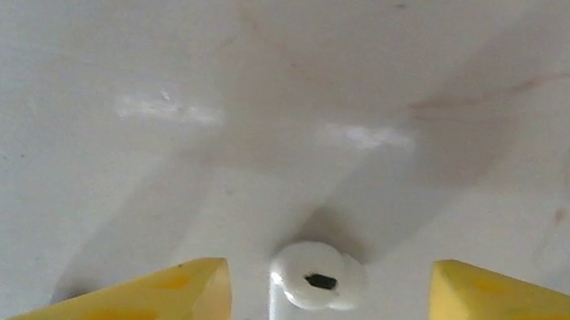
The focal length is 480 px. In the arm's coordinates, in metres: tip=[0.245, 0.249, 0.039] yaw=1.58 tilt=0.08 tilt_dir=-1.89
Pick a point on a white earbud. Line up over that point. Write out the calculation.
White earbud: at (313, 276)
Where the gripper would land: (337, 211)
Gap right in the image ≈ -0.005 m
Gap up in the image ≈ -0.015 m
Image right, in the arm's axes = (cos(yaw), sin(yaw)) = (cos(1.58), sin(1.58)) = (-0.009, 1.000)
Image up, in the arm's axes = (-sin(yaw), cos(yaw)) = (-1.000, -0.009)
Move = gap right × image right + gap up × image up = -0.005 × (-0.009, 1.000) + (-0.015) × (-1.000, -0.009) = (0.015, -0.005) m
Goal = tip + move = (0.245, 0.249) + (0.015, -0.005) = (0.260, 0.244) m
Length of the move = √(0.015² + (-0.005)²) = 0.016 m
Lined up to begin with (within 0.02 m)? 0.016 < 0.02, so yes
